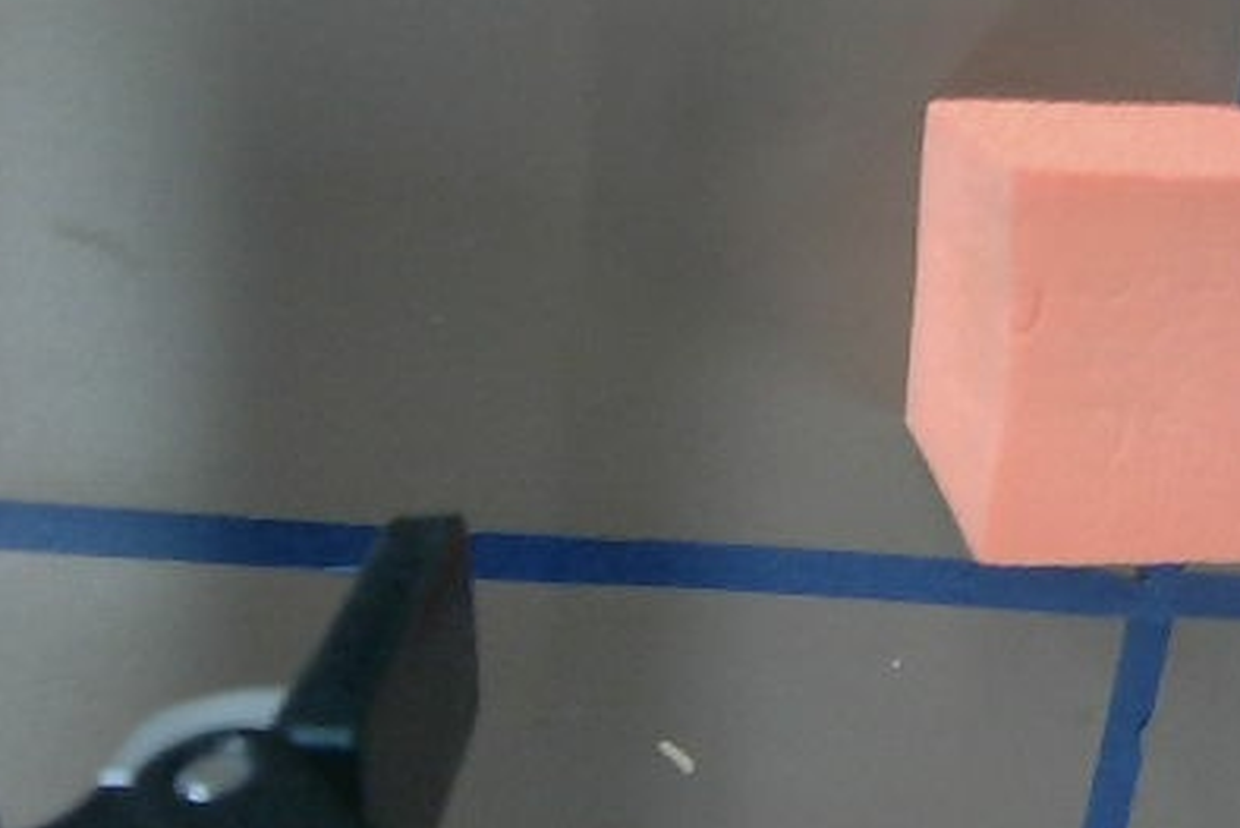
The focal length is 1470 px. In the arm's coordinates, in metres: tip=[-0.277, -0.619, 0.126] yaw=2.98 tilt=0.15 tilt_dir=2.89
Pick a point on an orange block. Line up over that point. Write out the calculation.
Orange block: pixel (1137, 328)
Where the gripper would land: (782, 261)
Error right in the image ≈ 0.048 m
Error up in the image ≈ 0.002 m
Image right, in the arm's axes = (cos(yaw), sin(yaw)) = (cos(2.98), sin(2.98)) = (-0.987, 0.161)
Image up, in the arm's axes = (-sin(yaw), cos(yaw)) = (-0.161, -0.987)
Move = error right * image right + error up * image up = 0.048 * (-0.987, 0.161) + 0.002 * (-0.161, -0.987) = (-0.048, 0.006) m
Goal = tip + move = (-0.277, -0.619) + (-0.048, 0.006) = (-0.325, -0.613) m
Length of the move = sqrt((-0.048)^2 + 0.006^2) = 0.048 m
Lined up before the move (within 0.02 m)? 0.048 >= 0.02, so no
